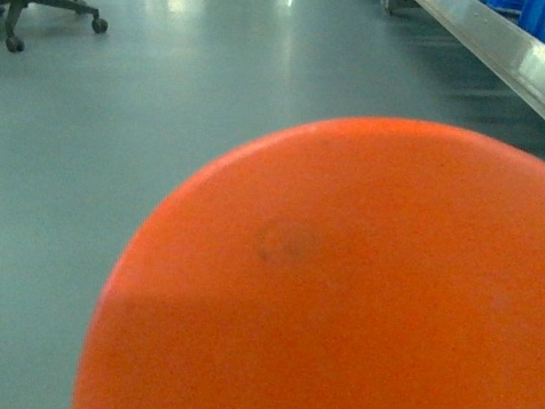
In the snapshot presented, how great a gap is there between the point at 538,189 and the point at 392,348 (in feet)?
0.11

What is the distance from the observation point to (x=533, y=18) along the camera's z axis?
101.9 centimetres

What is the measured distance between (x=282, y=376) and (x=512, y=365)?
0.03 m

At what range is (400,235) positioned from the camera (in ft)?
0.25

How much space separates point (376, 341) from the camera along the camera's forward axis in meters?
0.07

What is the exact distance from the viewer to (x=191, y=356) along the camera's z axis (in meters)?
0.07

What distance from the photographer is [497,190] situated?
78mm

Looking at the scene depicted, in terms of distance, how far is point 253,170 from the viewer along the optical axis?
0.08 metres

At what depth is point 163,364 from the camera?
7.2 centimetres

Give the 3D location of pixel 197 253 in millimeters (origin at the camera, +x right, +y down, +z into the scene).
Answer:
(-11, 7, 77)

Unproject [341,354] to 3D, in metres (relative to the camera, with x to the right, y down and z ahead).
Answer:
(0.009, 0.019, 0.071)

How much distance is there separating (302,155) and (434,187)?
0.02 metres

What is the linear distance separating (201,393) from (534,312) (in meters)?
0.04

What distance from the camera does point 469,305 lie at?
7.2 cm

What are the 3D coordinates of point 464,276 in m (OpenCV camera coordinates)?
(0.026, 0.010, 0.074)

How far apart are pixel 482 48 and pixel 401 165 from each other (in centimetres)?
121.4

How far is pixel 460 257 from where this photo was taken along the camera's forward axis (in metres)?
0.07
